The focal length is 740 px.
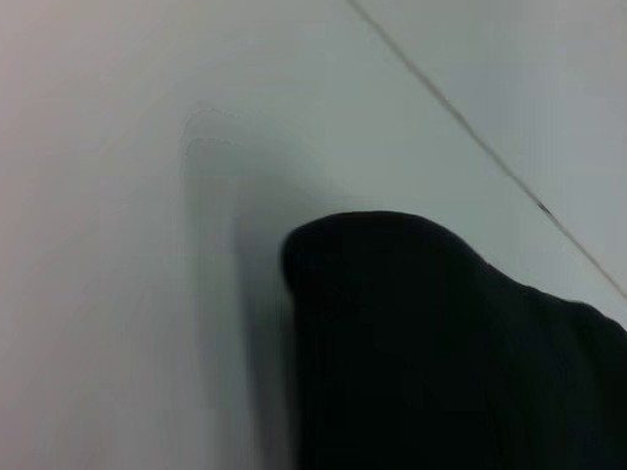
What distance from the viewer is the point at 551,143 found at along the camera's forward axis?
1.618ft

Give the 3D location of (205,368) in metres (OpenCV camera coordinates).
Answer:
(-0.027, 0.033, 0.184)

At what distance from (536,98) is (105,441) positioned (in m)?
0.411

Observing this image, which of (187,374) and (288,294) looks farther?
(288,294)

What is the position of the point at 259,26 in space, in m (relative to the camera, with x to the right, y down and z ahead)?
(-0.018, -0.070, 0.248)

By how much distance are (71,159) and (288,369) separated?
83 millimetres

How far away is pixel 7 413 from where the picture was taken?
140mm

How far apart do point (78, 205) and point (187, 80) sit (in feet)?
0.194

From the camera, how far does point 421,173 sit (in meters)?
0.319

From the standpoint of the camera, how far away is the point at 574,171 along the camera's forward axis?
51.9cm

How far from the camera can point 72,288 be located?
0.160m

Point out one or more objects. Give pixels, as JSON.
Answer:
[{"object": "shirt", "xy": [468, 380]}]

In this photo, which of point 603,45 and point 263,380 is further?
point 603,45

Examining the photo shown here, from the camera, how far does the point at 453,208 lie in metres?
0.336

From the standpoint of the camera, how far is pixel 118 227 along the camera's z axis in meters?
0.174

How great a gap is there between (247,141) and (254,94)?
19 mm

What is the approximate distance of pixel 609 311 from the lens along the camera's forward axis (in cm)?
49.2

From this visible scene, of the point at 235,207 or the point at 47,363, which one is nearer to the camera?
the point at 47,363
